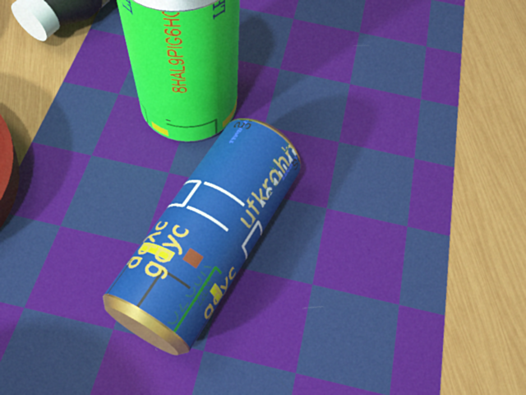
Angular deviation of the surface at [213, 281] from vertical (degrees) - 37°
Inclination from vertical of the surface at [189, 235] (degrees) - 90°
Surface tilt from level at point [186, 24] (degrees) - 90°
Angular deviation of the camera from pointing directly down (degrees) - 28°
